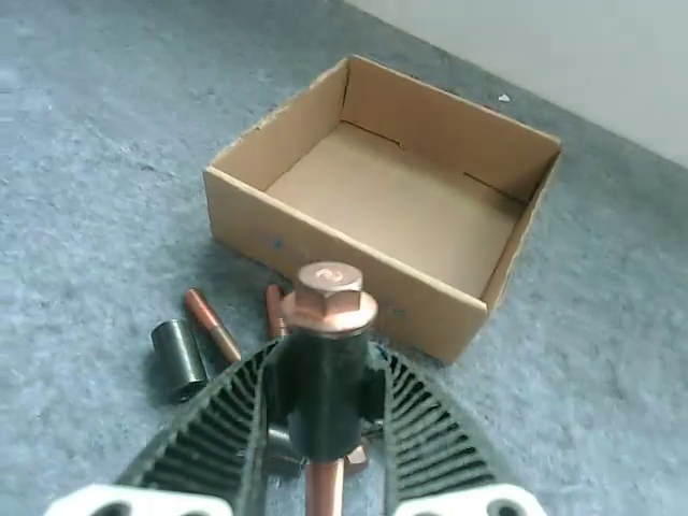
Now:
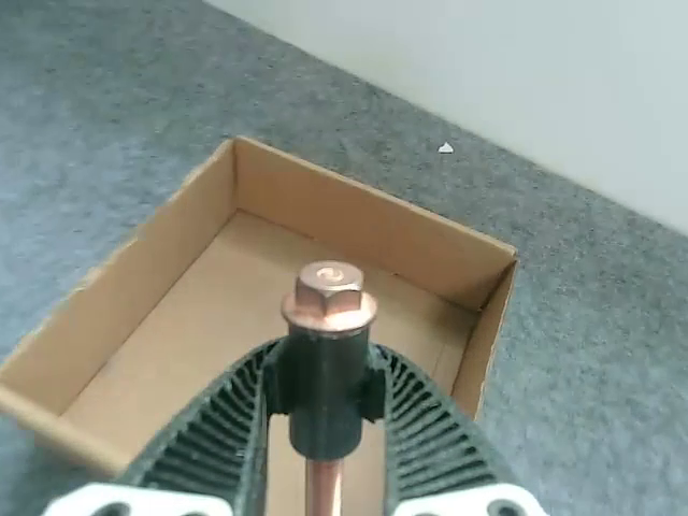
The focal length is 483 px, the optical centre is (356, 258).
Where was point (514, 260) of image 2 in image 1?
[559, 150]
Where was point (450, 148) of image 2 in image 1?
[508, 98]
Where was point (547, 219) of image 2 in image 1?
[586, 153]
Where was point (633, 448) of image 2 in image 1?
[646, 301]
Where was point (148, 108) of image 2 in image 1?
[270, 52]
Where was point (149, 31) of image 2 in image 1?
[267, 1]
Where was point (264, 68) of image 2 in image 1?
[357, 32]
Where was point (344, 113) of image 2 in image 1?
[421, 68]
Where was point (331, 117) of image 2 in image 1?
[411, 70]
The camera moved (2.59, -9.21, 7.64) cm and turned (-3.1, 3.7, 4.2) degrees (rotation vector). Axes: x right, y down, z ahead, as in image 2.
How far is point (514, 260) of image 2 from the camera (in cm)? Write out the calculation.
In image 1: (559, 150)
Lens distortion: small
Without the rotation = (559, 150) rotated by (3.1, -3.7, -4.2) degrees = (517, 112)
Shift in y = 112 - 260 = -148 px
Pixels from centre = 112 - 258 = -146 px
Depth = (focal length * move down - pixels from centre * move ahead) / shift = (483 * (-9.21) - (-146) * 7.64) / (-148) = (-4448.43 - (-1115.44)) / (-148) = -3332.99 / (-148) = 22.5 cm
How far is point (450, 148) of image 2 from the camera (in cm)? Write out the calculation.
In image 1: (508, 98)
Lens distortion: small
Without the rotation = (508, 98) rotated by (3.1, -3.7, -4.2) degrees = (464, 62)
Shift in y = 62 - 148 = -86 px
Pixels from centre = 62 - 258 = -196 px
Depth = (focal length * move down - pixels from centre * move ahead) / shift = (483 * (-9.21) - (-196) * 7.64) / (-86) = (-4448.43 - (-1497.44)) / (-86) = -2950.99 / (-86) = 34.3 cm
